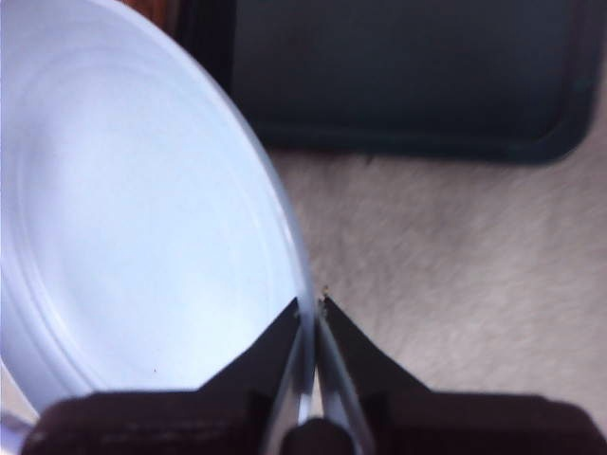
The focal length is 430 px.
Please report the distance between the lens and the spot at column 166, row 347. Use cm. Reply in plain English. The camera sees the spot at column 166, row 347 at a depth of 18.7 cm.
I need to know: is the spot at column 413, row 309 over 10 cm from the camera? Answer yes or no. yes
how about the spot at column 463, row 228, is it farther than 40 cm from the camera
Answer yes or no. no
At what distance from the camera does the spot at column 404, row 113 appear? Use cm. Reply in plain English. The spot at column 404, row 113 is at a depth of 23.8 cm.
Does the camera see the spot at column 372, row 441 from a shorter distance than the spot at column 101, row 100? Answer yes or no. yes
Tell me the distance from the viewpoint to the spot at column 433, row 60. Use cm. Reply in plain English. In this image, the depth of the spot at column 433, row 60 is roughly 23.2 cm.
